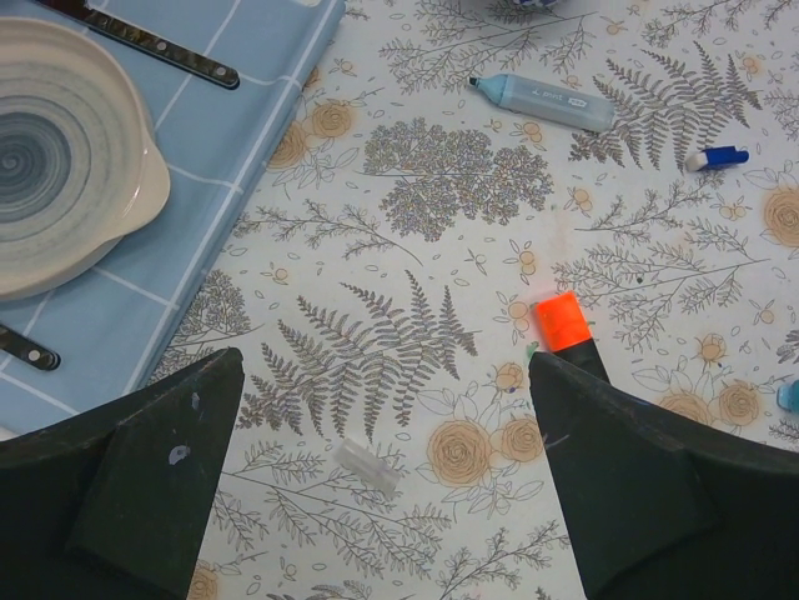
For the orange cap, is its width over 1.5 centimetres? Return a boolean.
true

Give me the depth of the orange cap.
approx. 30.5 centimetres

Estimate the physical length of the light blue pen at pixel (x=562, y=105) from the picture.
approx. 10.3 centimetres

